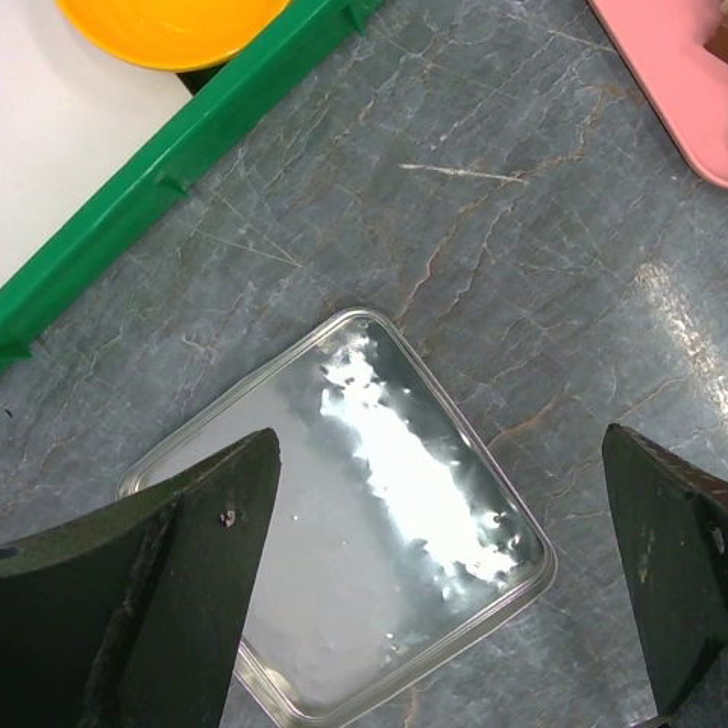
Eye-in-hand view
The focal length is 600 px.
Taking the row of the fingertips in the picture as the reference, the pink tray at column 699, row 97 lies above it.
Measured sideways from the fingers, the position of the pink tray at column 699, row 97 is 13 cm right.
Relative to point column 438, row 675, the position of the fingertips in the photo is higher.
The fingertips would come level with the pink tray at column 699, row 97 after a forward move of 22 cm.
